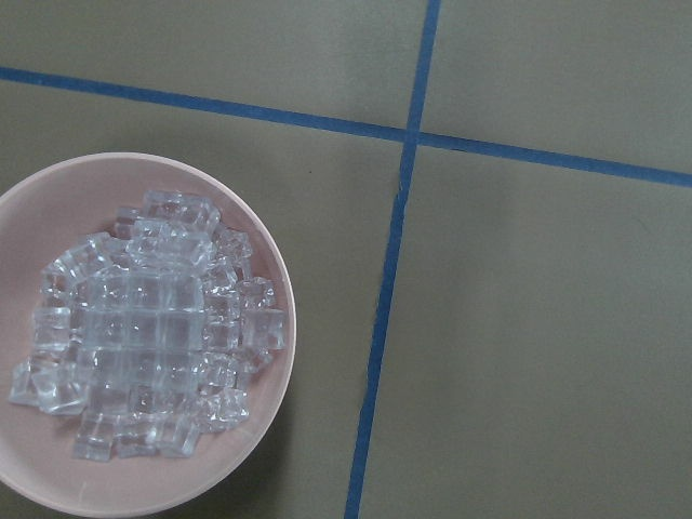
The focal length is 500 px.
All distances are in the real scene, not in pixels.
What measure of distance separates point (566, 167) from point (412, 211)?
122mm

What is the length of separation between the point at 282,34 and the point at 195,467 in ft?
1.04

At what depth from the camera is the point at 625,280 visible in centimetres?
37.6

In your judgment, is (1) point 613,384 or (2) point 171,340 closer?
(2) point 171,340

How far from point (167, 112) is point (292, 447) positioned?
27.1cm

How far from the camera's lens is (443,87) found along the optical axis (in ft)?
1.27

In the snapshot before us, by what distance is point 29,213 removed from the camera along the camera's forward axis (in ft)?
0.98

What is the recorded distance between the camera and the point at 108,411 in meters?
0.32

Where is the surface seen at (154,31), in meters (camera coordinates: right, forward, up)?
(-0.151, 0.390, 0.177)

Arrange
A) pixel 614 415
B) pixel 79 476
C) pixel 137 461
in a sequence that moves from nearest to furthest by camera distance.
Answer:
pixel 79 476, pixel 137 461, pixel 614 415

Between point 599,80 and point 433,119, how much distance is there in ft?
0.44

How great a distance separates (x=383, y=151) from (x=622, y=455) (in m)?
0.29

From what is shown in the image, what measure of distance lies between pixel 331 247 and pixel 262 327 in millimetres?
90

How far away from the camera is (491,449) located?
368 mm

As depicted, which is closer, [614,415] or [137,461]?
[137,461]

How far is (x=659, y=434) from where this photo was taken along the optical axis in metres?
0.37

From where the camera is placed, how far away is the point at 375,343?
0.37 meters

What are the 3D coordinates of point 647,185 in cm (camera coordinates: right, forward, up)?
(22.9, 38.1, 5.5)

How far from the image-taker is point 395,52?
388mm

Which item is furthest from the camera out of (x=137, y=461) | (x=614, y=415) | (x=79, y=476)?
(x=614, y=415)

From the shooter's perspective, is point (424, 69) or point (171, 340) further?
point (424, 69)

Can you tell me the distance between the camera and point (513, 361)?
1.223 ft

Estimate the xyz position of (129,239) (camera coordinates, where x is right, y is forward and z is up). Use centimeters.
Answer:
(-14.3, 32.8, 1.2)
